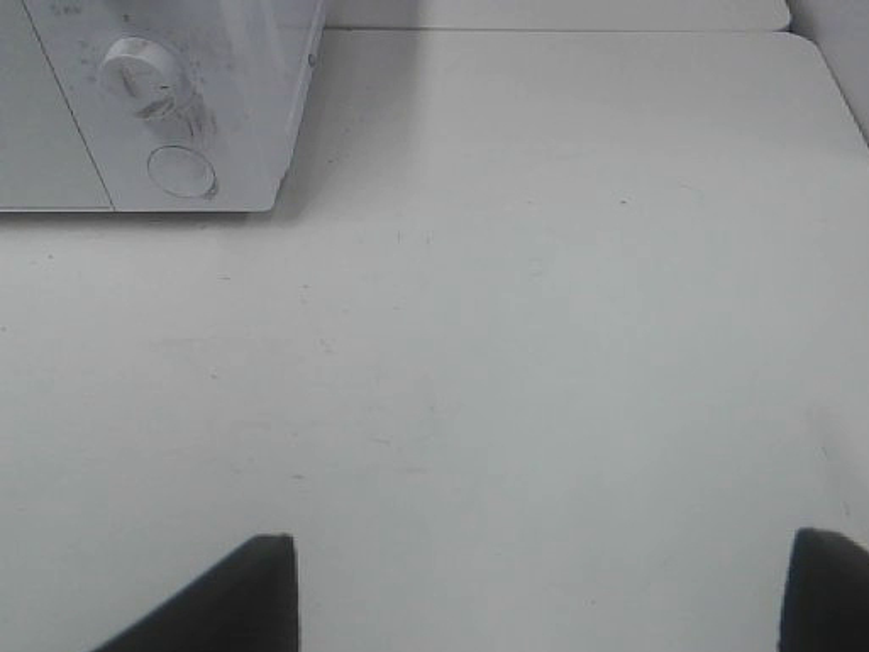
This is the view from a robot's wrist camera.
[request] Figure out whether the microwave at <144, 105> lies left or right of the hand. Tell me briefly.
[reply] Left.
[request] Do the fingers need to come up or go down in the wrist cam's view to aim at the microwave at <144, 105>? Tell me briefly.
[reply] Up, in its own frame.
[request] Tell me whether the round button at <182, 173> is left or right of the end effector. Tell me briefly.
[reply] Should be left.
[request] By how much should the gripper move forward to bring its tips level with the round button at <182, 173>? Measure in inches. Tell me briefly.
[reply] Roughly 16 in ahead of the tips.
